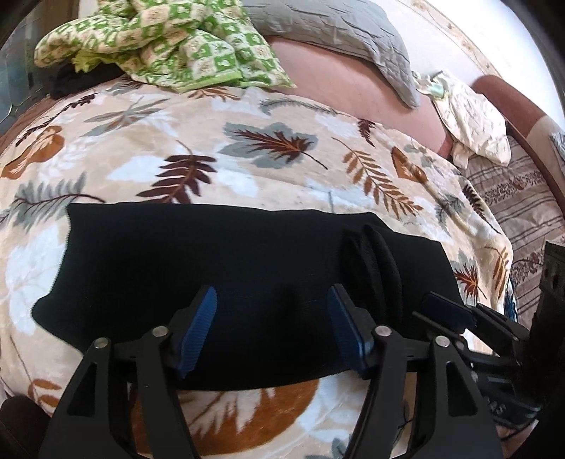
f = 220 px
Order the point at x=260, y=348 and the point at x=415, y=246 by distance to the camera: which is closest?

point at x=260, y=348

Is the point at x=210, y=401 more in the foreground than the point at x=410, y=246? Yes or no?

Yes

I want to know how far the point at x=410, y=143 is from the point at x=253, y=334. Measure in cm. A rough figure will do. Number only.

63

For this image, determine the depth of the point at x=253, y=334. Measure in cm. A rough figure will do. Number only.

13

Compared with the point at x=346, y=56, is the point at x=410, y=143 farther from the camera? Yes or no?

Yes

Determine the distance from the point at x=410, y=246 to the point at x=415, y=246. Measure in cm. A rough figure will do. Number only.

1

